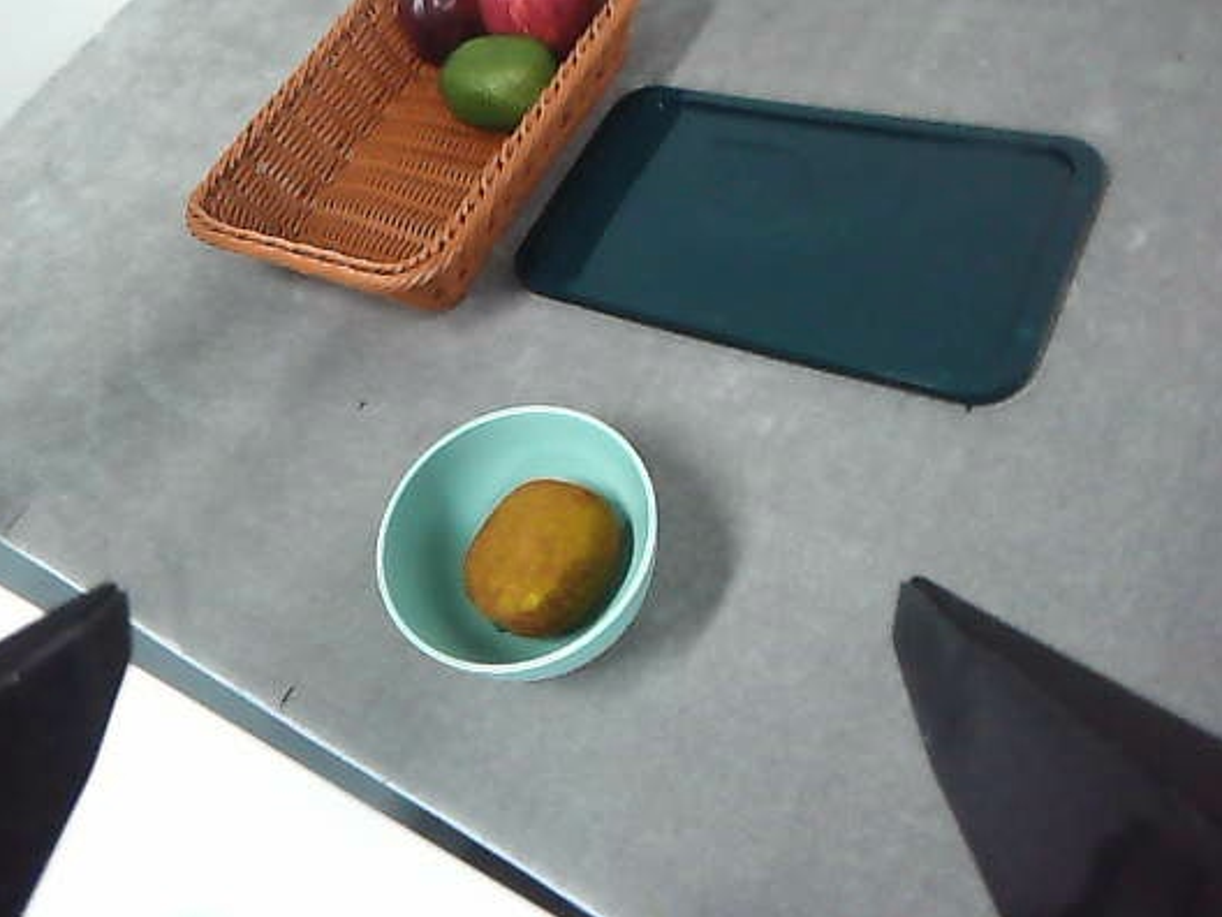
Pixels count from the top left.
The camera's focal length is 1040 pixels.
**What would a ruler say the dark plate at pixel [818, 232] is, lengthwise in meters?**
roughly 0.269 m

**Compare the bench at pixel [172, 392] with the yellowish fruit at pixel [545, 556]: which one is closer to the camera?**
the yellowish fruit

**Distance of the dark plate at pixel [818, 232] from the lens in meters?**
roughly 0.532 m

